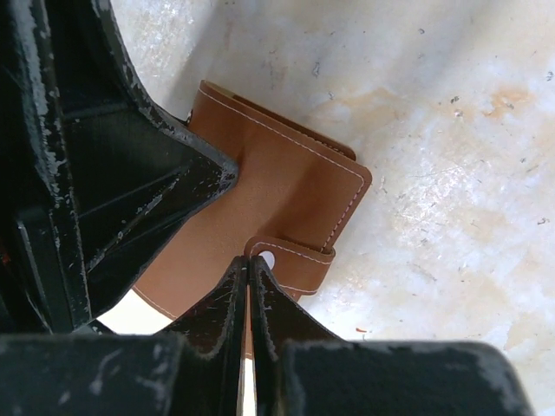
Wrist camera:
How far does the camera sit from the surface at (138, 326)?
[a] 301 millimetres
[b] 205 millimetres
[b] 205 millimetres
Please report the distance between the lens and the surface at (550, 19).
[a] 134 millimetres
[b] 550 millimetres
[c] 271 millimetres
[a] 134 millimetres
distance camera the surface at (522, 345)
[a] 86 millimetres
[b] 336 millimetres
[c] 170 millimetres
[c] 170 millimetres
